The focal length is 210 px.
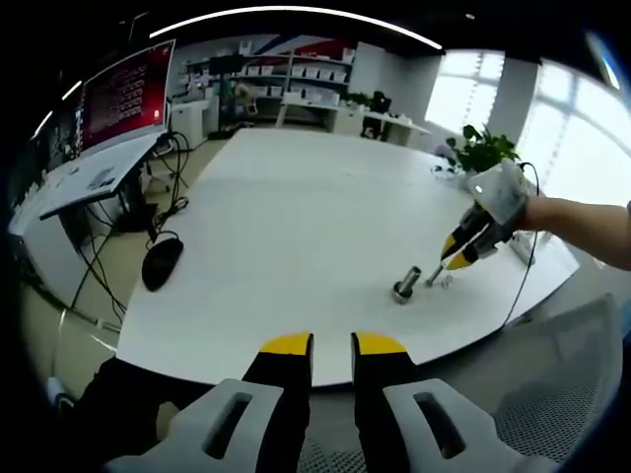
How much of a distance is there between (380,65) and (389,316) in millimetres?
5148

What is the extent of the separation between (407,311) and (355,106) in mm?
3867

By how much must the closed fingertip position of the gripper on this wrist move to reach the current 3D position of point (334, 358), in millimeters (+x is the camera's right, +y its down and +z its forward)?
(12, 105, 121)

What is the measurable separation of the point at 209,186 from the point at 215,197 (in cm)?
7.3

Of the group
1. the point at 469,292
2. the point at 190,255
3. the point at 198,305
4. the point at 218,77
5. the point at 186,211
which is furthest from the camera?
the point at 218,77

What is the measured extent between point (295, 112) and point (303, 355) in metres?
4.252

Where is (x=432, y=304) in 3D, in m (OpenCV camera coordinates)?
(0.191, 0.117, 0.334)

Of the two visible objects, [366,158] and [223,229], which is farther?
[366,158]

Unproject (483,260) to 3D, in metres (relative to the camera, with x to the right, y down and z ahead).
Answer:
(0.438, 0.056, 0.465)

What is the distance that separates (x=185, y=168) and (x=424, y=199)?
2.641 meters

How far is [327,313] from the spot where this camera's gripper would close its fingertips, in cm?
18.1

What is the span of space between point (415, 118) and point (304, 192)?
477.2 centimetres

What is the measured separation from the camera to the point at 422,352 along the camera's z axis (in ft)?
0.860

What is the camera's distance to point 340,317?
0.966 ft

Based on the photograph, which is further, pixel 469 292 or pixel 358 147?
pixel 358 147

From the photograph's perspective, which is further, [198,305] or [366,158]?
[366,158]

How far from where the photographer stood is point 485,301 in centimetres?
35.5

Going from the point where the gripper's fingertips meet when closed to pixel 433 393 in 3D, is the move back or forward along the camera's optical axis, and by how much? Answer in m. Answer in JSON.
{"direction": "back", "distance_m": 0.074}

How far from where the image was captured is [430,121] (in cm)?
362.7

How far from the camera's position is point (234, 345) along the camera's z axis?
9.15 inches

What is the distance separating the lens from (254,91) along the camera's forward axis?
3085 mm

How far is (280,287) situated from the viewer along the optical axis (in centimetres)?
31.8

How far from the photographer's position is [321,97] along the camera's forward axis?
317.3 cm

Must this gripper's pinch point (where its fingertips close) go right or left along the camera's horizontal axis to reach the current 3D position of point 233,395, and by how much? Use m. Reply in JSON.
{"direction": "left", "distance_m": 0.029}

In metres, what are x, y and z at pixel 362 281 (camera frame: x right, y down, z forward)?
(0.060, 0.071, 0.354)

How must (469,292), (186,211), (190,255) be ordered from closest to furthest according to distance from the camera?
(190,255) < (469,292) < (186,211)

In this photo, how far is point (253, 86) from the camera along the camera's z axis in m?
3.011
